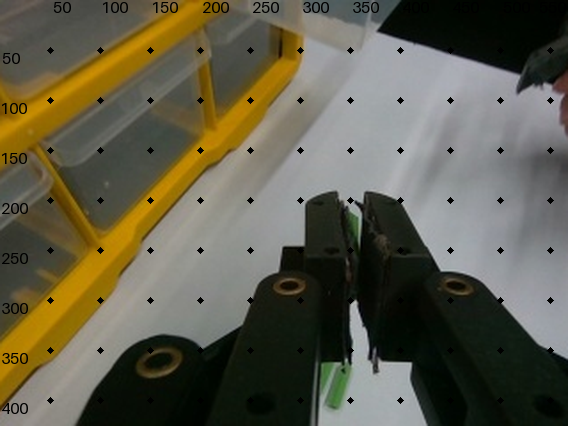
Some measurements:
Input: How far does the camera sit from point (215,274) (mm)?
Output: 255
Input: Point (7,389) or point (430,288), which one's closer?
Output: point (430,288)
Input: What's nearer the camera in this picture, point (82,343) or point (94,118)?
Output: point (94,118)
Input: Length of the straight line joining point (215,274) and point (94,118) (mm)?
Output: 117
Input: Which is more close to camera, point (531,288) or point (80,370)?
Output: point (80,370)
